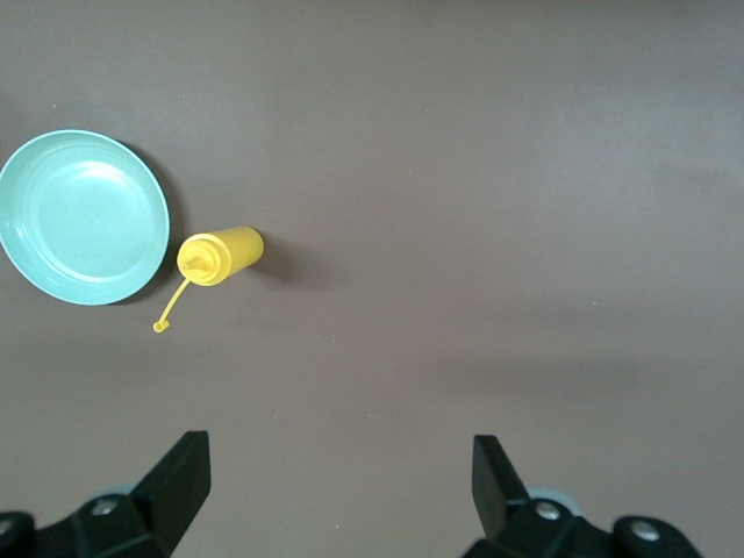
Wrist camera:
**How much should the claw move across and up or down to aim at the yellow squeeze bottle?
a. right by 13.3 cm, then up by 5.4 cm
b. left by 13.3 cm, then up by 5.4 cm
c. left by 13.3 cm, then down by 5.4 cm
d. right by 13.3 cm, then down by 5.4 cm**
b

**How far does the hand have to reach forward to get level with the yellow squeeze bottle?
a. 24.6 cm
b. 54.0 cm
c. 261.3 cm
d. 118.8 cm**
a

